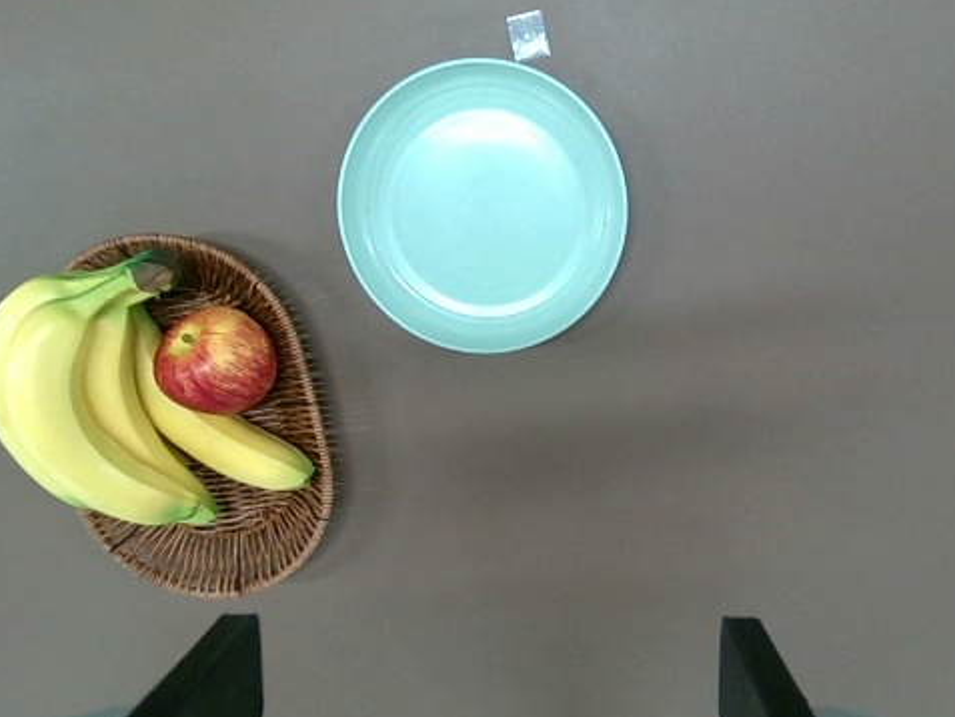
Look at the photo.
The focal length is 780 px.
**Question:** Could you tell me how far to the left or right the mint-green plate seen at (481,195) is from the fingers?
**Answer:** left by 3.3 centimetres

**Question:** How far should I advance the hand so its fingertips are level with the mint-green plate?
**Answer:** 39.1 centimetres

